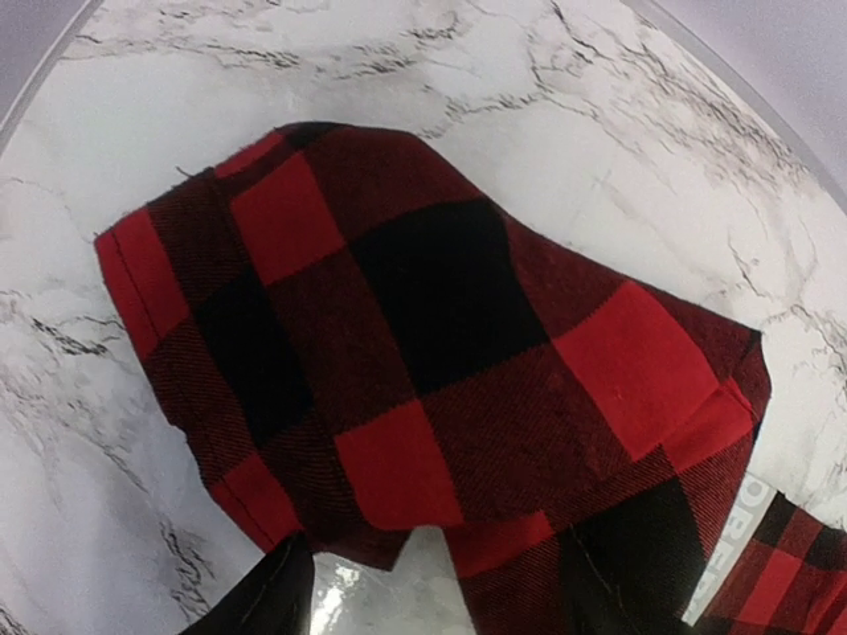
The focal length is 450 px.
Please state the horizontal and vertical adjustment that aligns the gripper's axis with the cloth @ (x=380, y=360). Answer in meters.
left 0.013, then up 0.037

How far must the end effector move forward until its tips are level with the cloth @ (x=380, y=360) (meters)? Leave out the unit.
0.027

